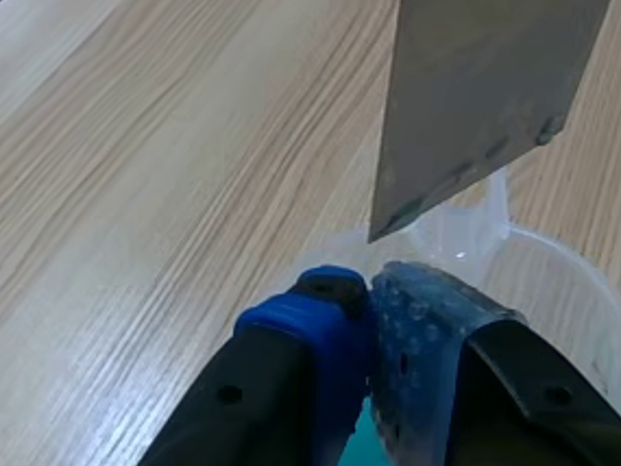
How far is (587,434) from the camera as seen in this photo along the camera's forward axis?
3.24 inches

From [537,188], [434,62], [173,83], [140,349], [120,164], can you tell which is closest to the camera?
[434,62]

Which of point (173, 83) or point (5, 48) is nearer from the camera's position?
point (173, 83)

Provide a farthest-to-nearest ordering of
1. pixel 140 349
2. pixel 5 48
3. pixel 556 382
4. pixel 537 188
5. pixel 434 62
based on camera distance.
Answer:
1. pixel 5 48
2. pixel 537 188
3. pixel 140 349
4. pixel 434 62
5. pixel 556 382

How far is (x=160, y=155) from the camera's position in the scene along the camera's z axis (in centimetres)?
39.5

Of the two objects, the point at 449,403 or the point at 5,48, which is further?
the point at 5,48

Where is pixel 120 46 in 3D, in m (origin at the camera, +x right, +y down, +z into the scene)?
(-0.101, -0.099, 0.458)

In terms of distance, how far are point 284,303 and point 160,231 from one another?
0.852ft

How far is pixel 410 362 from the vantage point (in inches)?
4.38

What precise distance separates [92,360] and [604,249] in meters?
0.200

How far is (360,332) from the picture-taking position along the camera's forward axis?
0.117 meters

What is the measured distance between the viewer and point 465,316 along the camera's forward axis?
0.341 ft

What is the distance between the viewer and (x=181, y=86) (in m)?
0.429

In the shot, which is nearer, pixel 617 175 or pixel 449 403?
pixel 449 403

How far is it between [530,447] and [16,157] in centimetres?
36.0

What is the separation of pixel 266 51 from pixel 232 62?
0.019 metres

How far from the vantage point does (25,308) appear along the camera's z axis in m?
0.339

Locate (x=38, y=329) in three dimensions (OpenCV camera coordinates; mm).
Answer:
(-106, 38, 330)

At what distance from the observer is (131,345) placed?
1.053 feet

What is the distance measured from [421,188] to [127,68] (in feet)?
1.111

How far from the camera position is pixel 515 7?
4.64 inches

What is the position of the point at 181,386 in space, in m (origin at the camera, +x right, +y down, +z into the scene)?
(-0.046, 0.055, 0.306)

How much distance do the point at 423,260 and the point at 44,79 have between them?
278 mm
